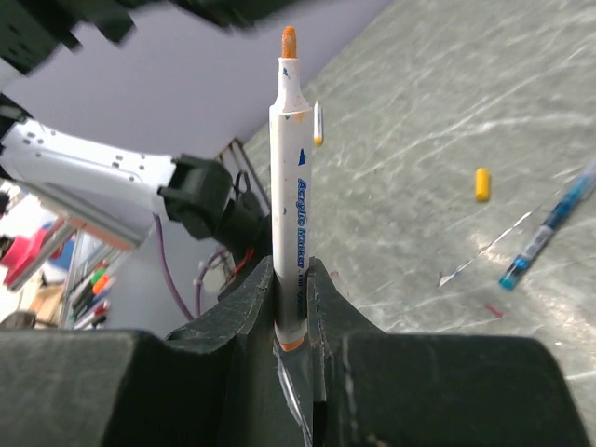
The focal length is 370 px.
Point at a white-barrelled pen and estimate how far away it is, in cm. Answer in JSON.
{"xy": [291, 114], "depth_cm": 9.8}
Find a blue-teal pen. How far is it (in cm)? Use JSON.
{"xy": [582, 185], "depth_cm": 29.9}
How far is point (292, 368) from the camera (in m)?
0.38
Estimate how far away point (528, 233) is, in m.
0.31
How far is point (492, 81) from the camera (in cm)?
42.4
